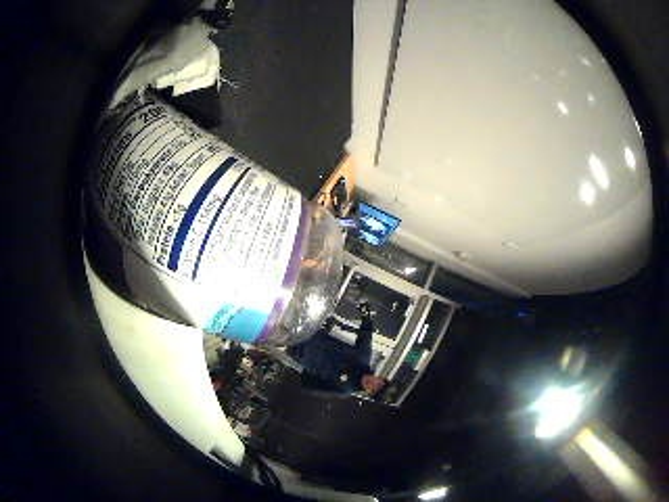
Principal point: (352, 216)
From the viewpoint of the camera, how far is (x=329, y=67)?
37.6cm

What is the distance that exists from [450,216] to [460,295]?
89.74 inches

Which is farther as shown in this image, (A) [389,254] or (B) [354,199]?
(A) [389,254]

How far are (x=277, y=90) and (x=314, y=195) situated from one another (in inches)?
17.98

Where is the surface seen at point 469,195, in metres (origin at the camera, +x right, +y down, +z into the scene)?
(0.552, -0.084, 0.748)

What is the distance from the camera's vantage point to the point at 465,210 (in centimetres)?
85.0

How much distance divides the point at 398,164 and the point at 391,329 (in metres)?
2.533

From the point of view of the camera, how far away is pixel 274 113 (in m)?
0.308

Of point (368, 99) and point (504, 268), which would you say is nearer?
point (368, 99)

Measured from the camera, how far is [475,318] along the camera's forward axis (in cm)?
256.7

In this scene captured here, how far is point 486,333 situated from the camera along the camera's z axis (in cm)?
240.7

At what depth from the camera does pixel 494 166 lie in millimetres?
539

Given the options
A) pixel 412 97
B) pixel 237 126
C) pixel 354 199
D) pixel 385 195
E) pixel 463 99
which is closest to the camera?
pixel 237 126

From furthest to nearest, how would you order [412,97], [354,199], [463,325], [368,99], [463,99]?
[463,325], [354,199], [368,99], [412,97], [463,99]

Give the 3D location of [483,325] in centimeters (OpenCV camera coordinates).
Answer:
(265.8, 252.4, 248.0)

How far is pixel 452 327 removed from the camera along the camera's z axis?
2679mm

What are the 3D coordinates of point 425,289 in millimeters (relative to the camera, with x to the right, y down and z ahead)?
(820, 1046, 1936)

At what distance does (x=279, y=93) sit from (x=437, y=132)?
1.868ft

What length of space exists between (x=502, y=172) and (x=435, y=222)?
635 mm

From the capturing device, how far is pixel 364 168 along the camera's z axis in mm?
987

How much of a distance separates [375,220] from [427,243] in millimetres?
588

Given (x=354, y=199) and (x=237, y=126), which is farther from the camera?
(x=354, y=199)

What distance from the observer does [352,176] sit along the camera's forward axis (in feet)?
3.583
